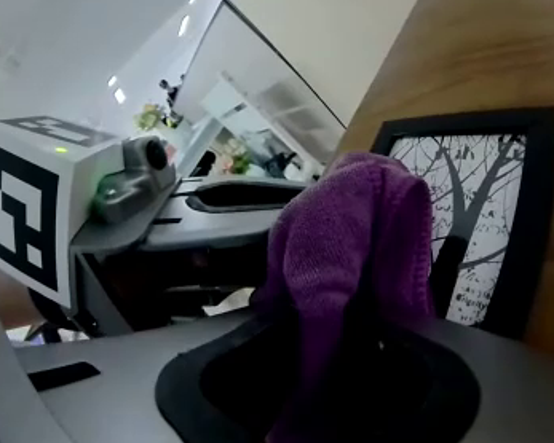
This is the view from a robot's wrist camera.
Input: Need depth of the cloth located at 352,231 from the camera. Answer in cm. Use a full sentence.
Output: Looking through the camera, the cloth located at 352,231 is about 9.7 cm away.
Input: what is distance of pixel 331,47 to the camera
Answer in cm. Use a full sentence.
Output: Seen from the camera, pixel 331,47 lies at a depth of 51.1 cm.
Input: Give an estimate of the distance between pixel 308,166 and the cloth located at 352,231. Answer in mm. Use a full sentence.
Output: The segment joining pixel 308,166 and the cloth located at 352,231 has a length of 843 mm.
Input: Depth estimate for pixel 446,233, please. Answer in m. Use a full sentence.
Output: In this image, the depth of pixel 446,233 is roughly 0.094 m.
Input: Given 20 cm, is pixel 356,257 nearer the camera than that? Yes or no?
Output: yes
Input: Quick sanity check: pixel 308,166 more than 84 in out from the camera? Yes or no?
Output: no
